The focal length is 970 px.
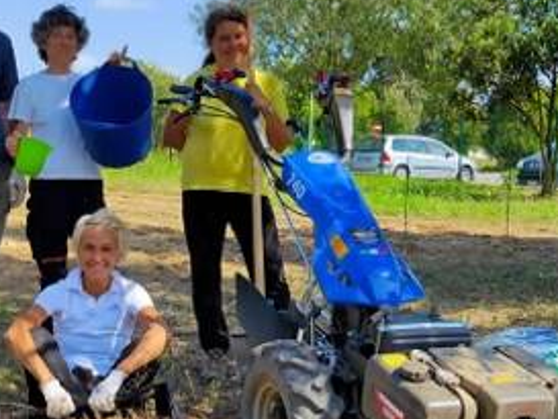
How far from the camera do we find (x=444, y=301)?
6.85 m

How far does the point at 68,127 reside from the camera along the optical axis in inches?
165

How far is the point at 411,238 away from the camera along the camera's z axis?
10.9 metres

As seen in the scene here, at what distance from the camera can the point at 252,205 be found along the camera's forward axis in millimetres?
4273

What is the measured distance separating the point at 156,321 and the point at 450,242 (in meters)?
7.52

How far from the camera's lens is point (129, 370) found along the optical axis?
3.44 metres

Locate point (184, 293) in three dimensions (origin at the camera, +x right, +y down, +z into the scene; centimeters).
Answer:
(-70, 62, 718)

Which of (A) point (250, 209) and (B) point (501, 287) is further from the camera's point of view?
(B) point (501, 287)

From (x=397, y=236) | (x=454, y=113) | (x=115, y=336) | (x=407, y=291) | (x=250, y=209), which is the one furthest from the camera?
(x=454, y=113)

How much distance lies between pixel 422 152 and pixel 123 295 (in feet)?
74.7

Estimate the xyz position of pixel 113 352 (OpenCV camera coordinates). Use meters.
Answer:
(-0.62, 0.54, 3.61)

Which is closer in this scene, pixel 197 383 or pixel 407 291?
pixel 407 291

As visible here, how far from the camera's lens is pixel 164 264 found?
28.3ft

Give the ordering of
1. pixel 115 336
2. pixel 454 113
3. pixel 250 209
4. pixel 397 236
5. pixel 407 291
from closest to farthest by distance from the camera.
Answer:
pixel 407 291, pixel 115 336, pixel 250 209, pixel 397 236, pixel 454 113

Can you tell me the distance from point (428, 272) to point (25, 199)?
4440mm

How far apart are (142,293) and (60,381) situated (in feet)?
1.47

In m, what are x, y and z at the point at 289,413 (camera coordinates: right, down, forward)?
(0.03, 0.60, 2.85)

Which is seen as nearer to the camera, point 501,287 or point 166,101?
point 166,101

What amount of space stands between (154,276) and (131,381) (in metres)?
4.43

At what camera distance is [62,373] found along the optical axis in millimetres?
3485

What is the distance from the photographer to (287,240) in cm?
1060

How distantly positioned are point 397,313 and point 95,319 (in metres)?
1.24

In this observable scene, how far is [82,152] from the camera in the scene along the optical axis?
13.8ft
